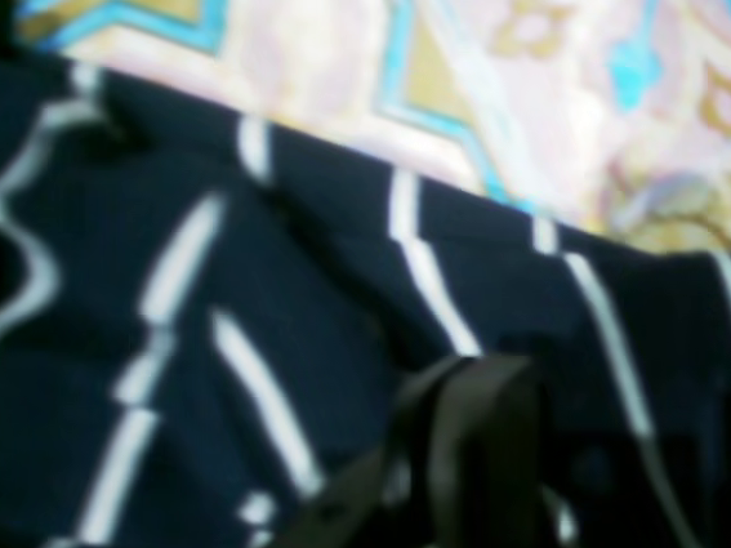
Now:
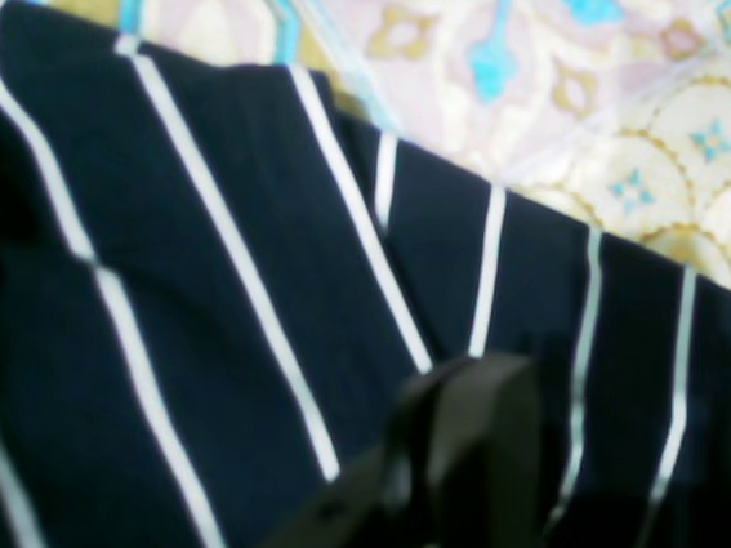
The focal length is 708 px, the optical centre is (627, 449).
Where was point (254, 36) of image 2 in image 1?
[361, 24]
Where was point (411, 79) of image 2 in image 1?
[538, 82]
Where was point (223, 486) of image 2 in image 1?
out of view
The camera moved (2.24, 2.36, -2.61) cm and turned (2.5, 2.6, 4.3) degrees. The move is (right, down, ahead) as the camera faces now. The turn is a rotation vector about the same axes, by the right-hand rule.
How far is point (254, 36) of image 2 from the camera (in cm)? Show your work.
Same point in image 1: (361, 24)
Lens distortion: small
Corrected for the turn = (361, 24) rotated by (-2.5, -2.6, -4.3) degrees = (301, 79)
Parallax in x = 301 - 254 = 47 px
Pixels from centre = 301 - 627 = -326 px
Depth = (focal length * move right - pixels from centre * move ahead) / parallax = (708 * 2.24 - (-326) * (-2.61)) / 47 = (1585.92 - 850.86) / 47 = 735.06 / 47 = 15.6 cm
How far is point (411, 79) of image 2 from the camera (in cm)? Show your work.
Same point in image 1: (538, 82)
Lens distortion: small
Corrected for the turn = (538, 82) rotated by (-2.5, -2.6, -4.3) degrees = (482, 126)
Parallax in x = 482 - 411 = 71 px
Pixels from centre = 482 - 627 = -145 px
Depth = (focal length * move right - pixels from centre * move ahead) / parallax = (708 * 2.24 - (-145) * (-2.61)) / 71 = (1585.92 - 378.45) / 71 = 1207.47 / 71 = 17.0 cm
